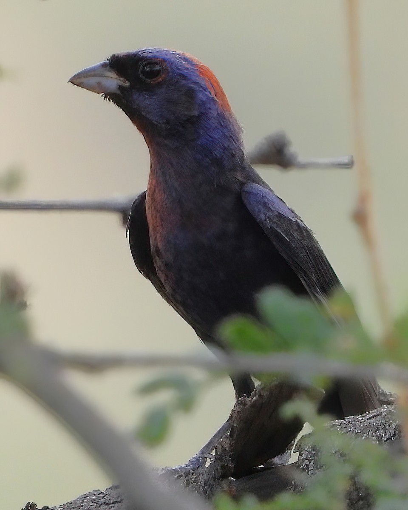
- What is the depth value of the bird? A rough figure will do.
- Approx. 10 inches
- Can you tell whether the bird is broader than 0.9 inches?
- Yep
